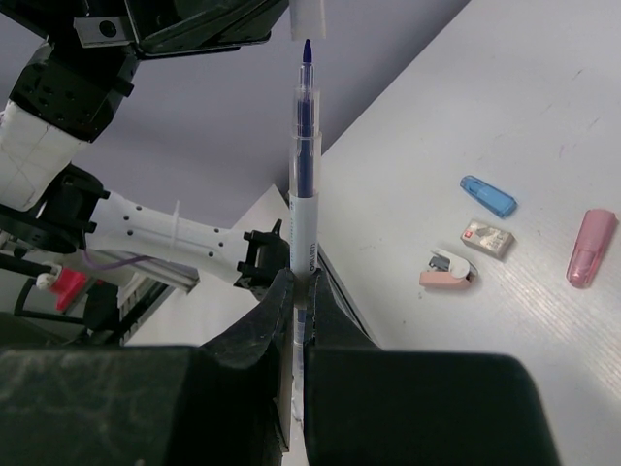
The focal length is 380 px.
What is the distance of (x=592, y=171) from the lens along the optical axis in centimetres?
42.9

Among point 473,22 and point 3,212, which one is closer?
point 3,212

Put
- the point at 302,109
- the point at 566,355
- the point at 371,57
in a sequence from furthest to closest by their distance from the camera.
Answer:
the point at 371,57
the point at 566,355
the point at 302,109

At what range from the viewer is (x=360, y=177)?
0.679m

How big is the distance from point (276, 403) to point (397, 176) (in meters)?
0.587

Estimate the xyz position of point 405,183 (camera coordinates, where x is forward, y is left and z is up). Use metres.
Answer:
(0.604, -0.136, 0.073)

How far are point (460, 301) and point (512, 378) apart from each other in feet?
1.513

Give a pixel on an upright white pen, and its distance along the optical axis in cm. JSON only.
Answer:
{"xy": [302, 223], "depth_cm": 12.7}

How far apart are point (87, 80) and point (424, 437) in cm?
29.5

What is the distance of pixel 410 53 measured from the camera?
0.768 metres

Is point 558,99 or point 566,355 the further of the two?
point 558,99

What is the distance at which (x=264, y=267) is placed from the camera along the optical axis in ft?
1.692

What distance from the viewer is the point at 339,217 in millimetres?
666

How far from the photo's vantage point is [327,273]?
0.623m

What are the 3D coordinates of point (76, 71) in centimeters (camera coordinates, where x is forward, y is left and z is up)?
(24.3, 15.7, 10.3)

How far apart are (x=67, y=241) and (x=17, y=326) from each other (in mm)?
2280

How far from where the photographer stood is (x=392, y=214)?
0.592 metres

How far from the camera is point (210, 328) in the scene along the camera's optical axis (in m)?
0.755
